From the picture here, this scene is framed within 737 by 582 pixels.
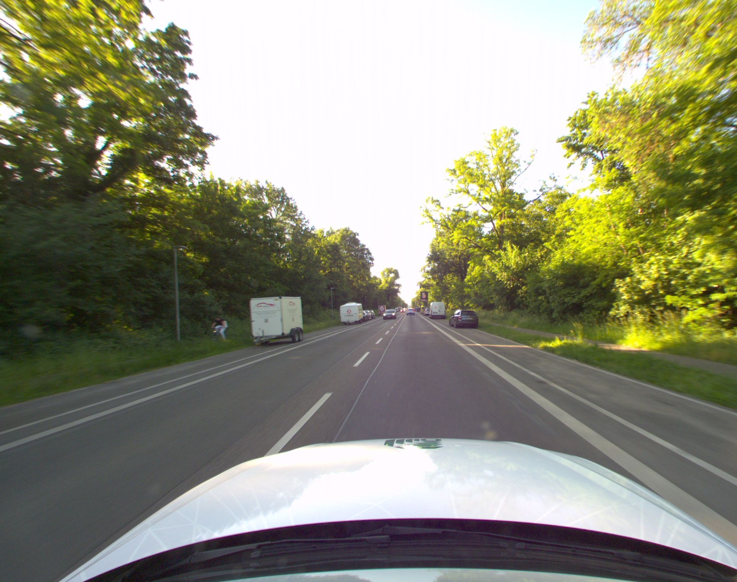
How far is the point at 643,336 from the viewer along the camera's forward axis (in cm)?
1229

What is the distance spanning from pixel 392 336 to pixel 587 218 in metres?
12.0

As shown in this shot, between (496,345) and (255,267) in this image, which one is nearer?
(496,345)

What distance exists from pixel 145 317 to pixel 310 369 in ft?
66.6

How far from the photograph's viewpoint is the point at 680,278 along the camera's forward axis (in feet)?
46.7

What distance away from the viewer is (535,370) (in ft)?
26.0

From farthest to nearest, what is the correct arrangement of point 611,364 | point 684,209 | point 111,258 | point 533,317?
point 533,317, point 111,258, point 684,209, point 611,364

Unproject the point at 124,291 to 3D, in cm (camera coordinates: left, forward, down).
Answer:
(1255, 1993, 5)

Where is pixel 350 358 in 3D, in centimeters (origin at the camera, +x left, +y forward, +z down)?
(49, 1074, 206)

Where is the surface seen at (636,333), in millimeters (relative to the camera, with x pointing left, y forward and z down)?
(-10622, 12631, 1650)

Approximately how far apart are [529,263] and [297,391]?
98.7 feet

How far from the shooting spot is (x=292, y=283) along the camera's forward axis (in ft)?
130

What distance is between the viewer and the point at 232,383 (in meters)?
8.16

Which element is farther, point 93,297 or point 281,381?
point 93,297

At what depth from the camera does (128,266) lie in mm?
16277

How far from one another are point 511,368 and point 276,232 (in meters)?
34.5

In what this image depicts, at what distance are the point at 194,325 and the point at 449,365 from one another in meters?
18.4

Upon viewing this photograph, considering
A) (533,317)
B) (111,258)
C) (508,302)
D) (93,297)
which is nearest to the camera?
(111,258)

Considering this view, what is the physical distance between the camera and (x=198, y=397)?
22.7ft

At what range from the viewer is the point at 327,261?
218ft

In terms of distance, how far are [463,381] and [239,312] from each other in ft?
95.3

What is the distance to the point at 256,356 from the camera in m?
13.2

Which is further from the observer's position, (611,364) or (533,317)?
(533,317)
